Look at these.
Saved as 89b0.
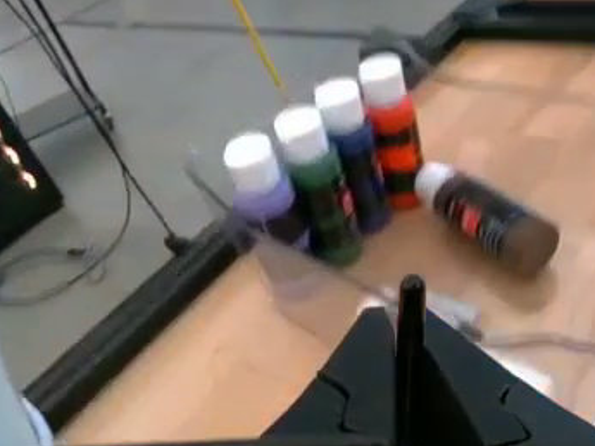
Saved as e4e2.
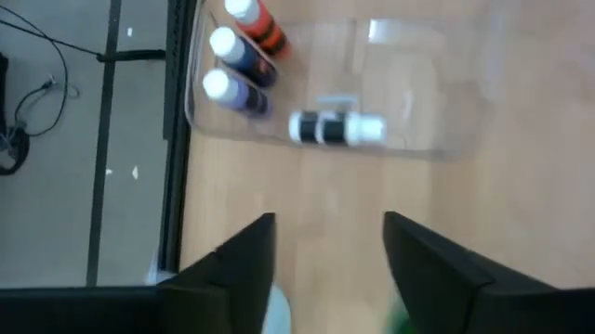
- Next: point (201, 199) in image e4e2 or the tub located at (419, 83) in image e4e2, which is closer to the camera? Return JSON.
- {"estimate": "tub located at (419, 83) in image e4e2"}
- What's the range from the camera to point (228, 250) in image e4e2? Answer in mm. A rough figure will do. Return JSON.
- {"estimate_mm": 75}
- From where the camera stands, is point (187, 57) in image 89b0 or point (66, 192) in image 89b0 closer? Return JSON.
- {"estimate": "point (66, 192) in image 89b0"}
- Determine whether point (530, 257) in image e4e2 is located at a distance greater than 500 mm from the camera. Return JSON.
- {"estimate": false}
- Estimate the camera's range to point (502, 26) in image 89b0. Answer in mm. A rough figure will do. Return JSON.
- {"estimate_mm": 546}
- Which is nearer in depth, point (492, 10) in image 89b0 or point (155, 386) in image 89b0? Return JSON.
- {"estimate": "point (155, 386) in image 89b0"}
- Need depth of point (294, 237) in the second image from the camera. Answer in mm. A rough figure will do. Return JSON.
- {"estimate_mm": 357}
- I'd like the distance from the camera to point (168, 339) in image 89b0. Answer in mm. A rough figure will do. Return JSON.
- {"estimate_mm": 359}
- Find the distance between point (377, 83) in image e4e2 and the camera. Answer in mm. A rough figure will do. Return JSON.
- {"estimate_mm": 336}
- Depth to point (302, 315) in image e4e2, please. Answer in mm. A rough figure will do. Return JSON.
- {"estimate_mm": 348}
